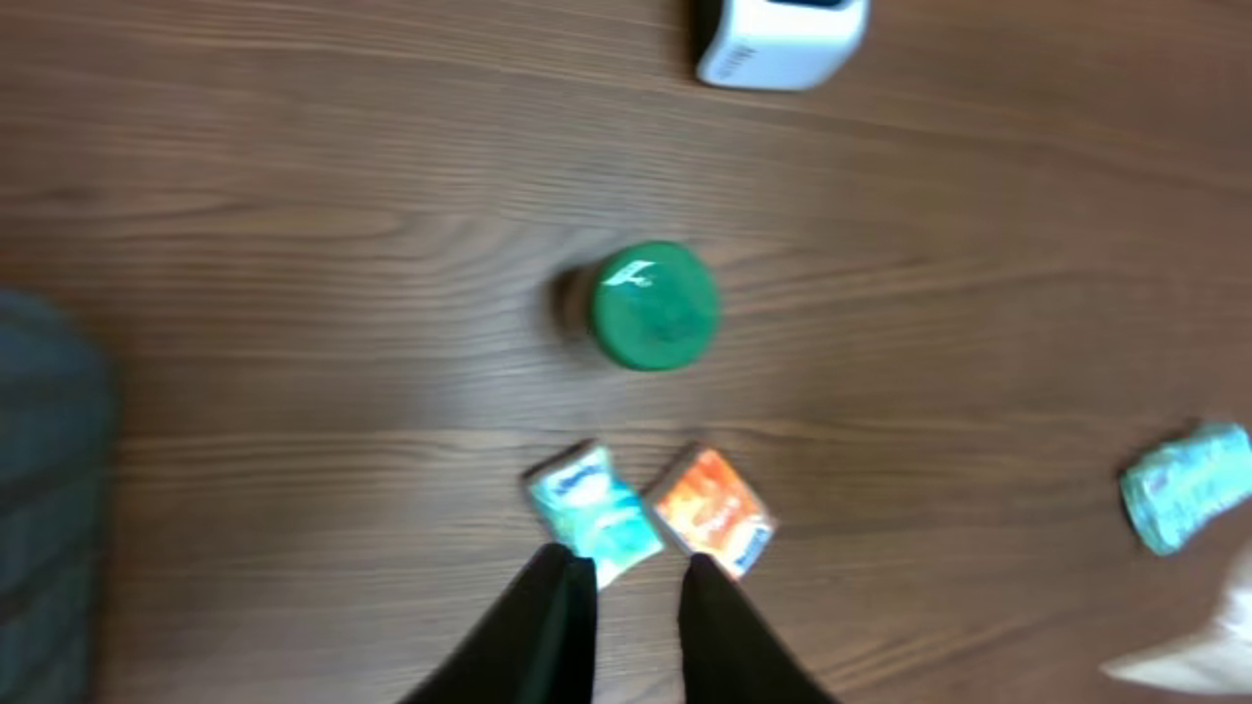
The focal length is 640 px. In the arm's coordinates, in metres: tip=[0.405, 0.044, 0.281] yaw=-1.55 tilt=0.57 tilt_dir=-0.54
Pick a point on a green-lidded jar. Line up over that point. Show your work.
Green-lidded jar: pixel (650, 302)
Where the gripper would land: (466, 416)
Error right in the image ~ 0.080 m
Error up in the image ~ 0.062 m
Image right, in the arm's axes = (cos(yaw), sin(yaw)) = (cos(-1.55), sin(-1.55)) = (0.021, -1.000)
Image up, in the arm's axes = (-sin(yaw), cos(yaw)) = (1.000, 0.021)
Move = error right * image right + error up * image up = 0.080 * (0.021, -1.000) + 0.062 * (1.000, 0.021) = (0.064, -0.079) m
Target = tip + move = (0.405, 0.044) + (0.064, -0.079) = (0.469, -0.035) m
Length of the move = sqrt(0.064**2 + (-0.079)**2) = 0.102 m
Lined up before the move (within 0.02 m)? 0.102 >= 0.02, so no
